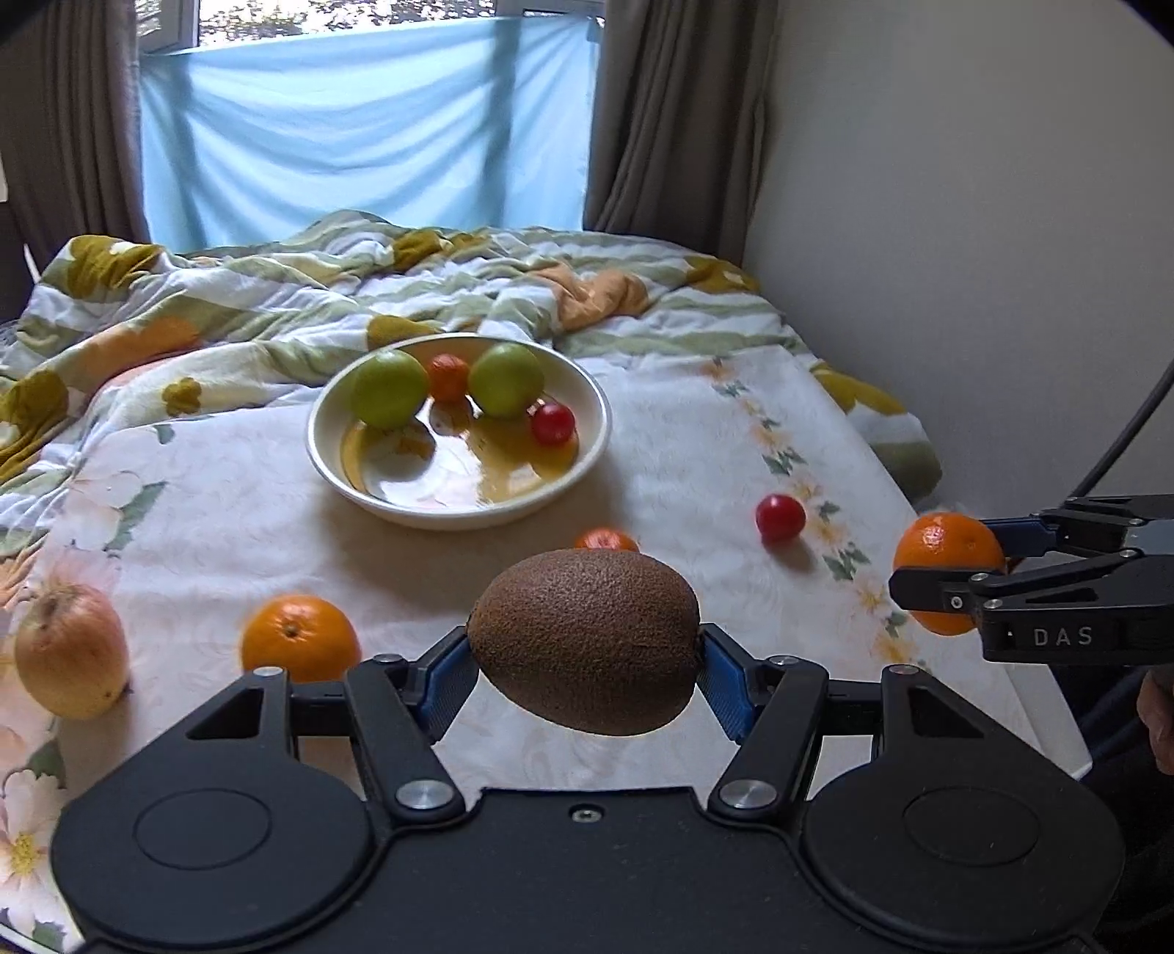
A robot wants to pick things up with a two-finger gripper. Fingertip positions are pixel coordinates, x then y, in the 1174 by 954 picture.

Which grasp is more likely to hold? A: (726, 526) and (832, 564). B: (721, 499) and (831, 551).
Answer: B

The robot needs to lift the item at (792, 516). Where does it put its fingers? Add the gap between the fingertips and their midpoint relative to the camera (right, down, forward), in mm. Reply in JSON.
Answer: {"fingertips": [[723, 506], [827, 545]], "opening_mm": 72, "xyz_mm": [119, 8, 330]}

